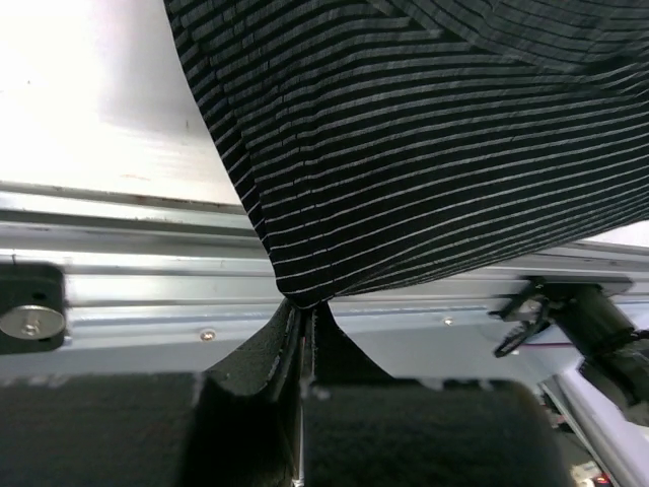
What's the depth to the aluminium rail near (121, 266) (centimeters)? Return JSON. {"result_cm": 22.3}
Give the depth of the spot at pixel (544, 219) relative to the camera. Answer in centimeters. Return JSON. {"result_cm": 18.4}
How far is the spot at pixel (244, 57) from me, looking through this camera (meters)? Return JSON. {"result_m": 0.142}
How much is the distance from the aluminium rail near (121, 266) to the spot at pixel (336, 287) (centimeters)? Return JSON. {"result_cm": 14.5}
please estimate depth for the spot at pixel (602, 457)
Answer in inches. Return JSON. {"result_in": 24.2}
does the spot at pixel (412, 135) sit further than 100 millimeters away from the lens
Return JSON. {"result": true}
